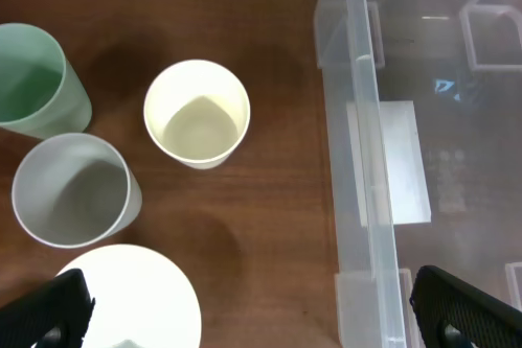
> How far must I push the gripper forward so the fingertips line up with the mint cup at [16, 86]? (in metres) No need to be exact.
~0.22 m
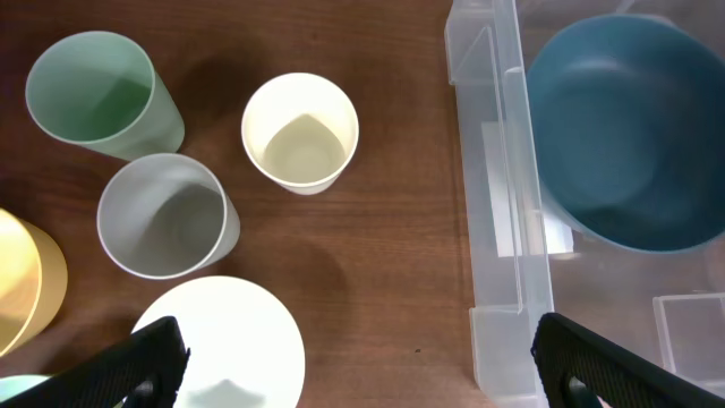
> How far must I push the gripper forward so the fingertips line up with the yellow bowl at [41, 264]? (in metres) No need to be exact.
~0.13 m
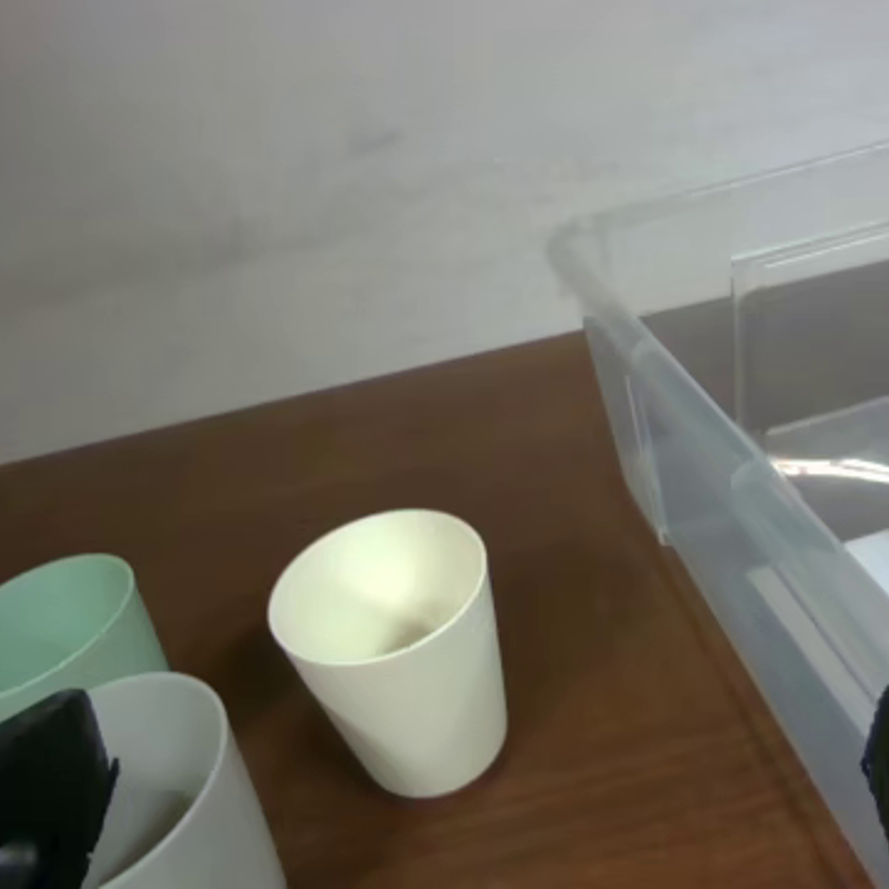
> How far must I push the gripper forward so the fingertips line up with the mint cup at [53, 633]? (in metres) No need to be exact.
~0.19 m
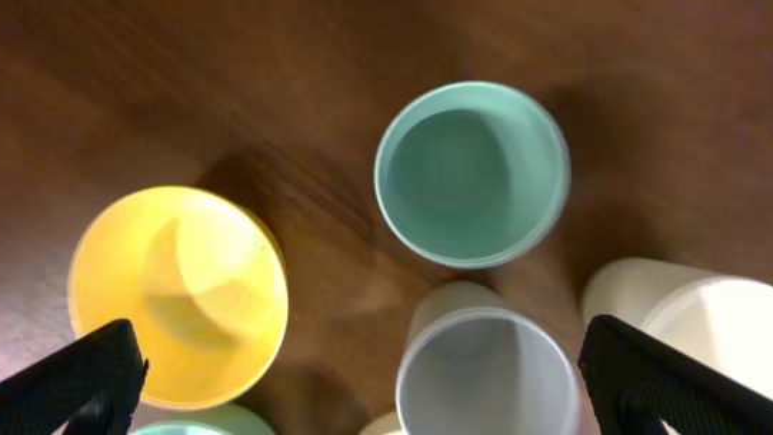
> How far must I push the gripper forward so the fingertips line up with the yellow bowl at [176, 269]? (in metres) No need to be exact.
~0.16 m
